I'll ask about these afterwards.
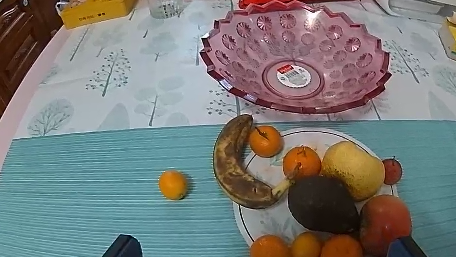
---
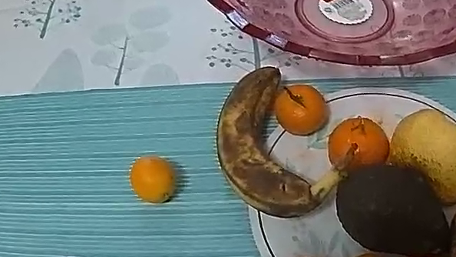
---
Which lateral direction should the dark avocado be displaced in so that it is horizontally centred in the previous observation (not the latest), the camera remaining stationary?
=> Left
